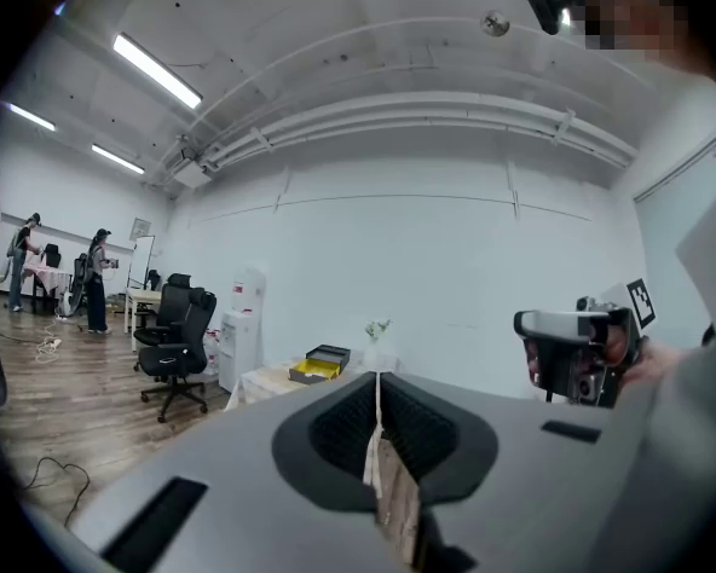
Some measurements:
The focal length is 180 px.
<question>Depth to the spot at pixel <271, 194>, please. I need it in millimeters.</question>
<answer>Around 2130 mm</answer>
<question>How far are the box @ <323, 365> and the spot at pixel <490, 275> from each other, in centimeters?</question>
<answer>Around 136 cm</answer>
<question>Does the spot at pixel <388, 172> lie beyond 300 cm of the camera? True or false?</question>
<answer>False</answer>
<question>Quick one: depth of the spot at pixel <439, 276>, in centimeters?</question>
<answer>Around 136 cm</answer>
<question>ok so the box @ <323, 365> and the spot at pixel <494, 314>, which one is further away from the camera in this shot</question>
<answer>The spot at pixel <494, 314></answer>
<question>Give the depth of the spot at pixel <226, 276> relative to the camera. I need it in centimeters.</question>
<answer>Around 221 cm</answer>
